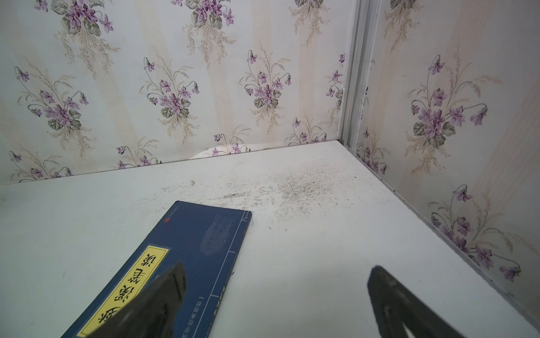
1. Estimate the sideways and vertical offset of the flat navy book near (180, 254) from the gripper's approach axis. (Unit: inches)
Left: 4.6 inches / down: 4.4 inches.
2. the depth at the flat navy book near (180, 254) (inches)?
About 9.5 inches.
